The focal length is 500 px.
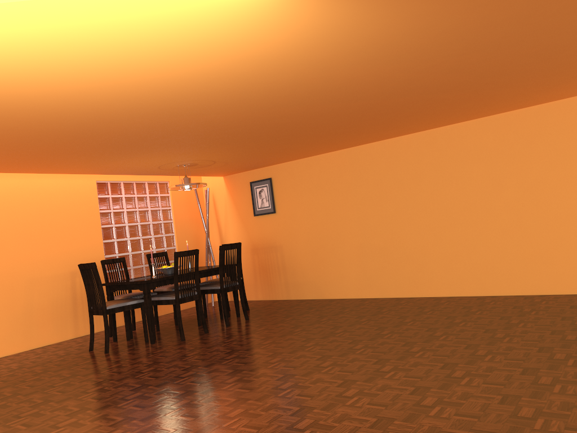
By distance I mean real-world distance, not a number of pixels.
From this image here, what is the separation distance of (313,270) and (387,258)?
101cm

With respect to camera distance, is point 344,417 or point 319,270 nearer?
point 344,417

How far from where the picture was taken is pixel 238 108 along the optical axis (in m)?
3.33

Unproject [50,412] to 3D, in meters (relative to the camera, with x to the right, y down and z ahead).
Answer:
(-1.36, 1.12, 2.87)

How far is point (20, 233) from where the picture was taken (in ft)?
16.6

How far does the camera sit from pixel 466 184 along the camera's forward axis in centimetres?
492

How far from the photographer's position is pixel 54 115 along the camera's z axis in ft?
9.74

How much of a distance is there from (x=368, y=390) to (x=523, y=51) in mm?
2075

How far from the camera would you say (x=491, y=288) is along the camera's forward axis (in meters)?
4.83

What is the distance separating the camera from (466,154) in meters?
4.90

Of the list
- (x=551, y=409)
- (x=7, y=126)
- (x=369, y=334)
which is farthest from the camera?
(x=369, y=334)

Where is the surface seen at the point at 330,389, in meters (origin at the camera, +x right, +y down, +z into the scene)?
(0.22, 0.92, 2.66)

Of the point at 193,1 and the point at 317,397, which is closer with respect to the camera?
the point at 193,1

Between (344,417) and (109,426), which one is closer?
(344,417)

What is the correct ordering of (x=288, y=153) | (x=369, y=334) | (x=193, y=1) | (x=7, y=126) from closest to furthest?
(x=193, y=1) → (x=7, y=126) → (x=369, y=334) → (x=288, y=153)

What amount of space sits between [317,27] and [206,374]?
2263mm

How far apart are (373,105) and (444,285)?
2.28m

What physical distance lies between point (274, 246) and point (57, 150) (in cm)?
310

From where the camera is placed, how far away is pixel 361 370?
9.62 feet

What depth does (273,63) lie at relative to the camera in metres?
2.52

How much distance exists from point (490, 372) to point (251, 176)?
4464mm

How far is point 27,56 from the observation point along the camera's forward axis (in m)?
2.07

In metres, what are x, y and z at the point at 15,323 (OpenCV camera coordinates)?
(-2.69, 1.06, 4.93)
